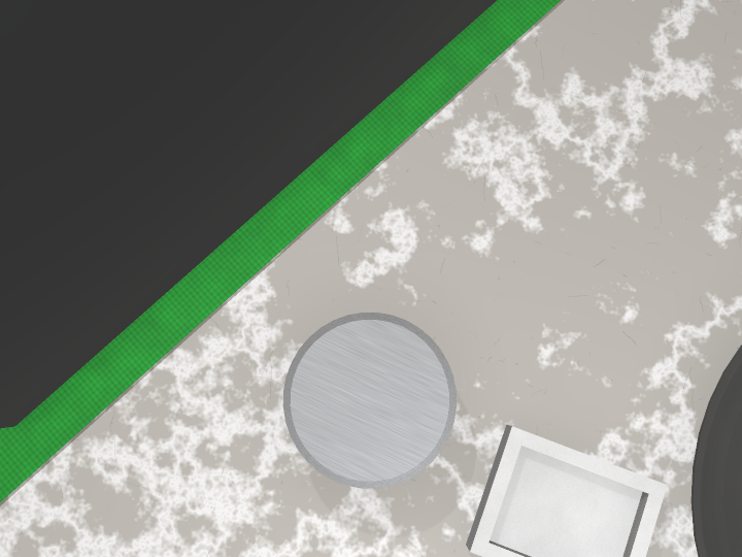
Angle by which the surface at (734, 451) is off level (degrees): 13
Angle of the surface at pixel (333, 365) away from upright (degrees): 90
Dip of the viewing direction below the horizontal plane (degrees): 81
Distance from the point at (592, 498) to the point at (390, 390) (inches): 5
